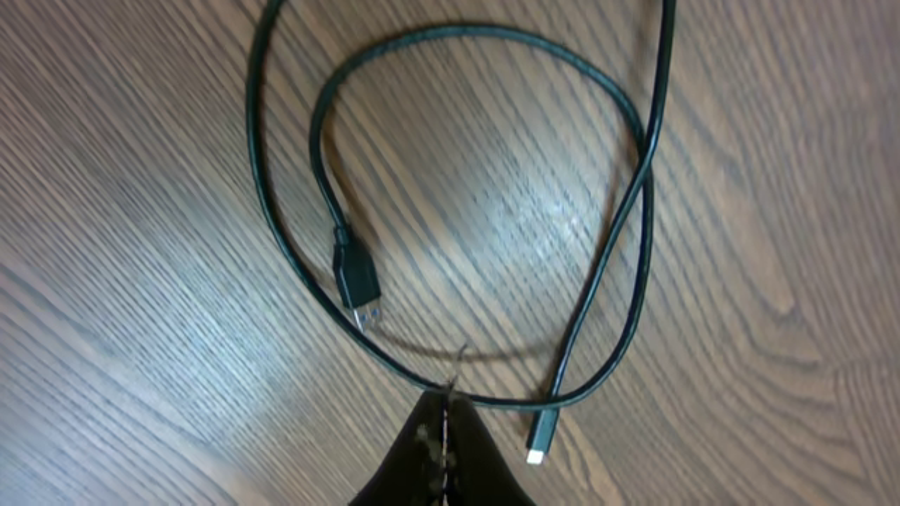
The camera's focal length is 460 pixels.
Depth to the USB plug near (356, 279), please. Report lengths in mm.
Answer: 195
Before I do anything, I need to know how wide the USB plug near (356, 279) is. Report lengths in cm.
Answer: 2
